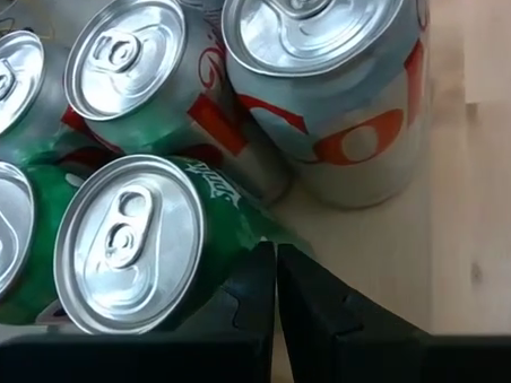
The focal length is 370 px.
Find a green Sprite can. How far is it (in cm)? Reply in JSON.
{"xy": [162, 225], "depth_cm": 10.8}
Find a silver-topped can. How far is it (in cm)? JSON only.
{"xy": [18, 119], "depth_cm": 14.7}
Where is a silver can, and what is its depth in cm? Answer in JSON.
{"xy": [327, 43], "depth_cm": 9.8}
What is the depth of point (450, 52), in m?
0.350
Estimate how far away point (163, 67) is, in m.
0.121
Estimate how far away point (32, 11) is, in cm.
224.7
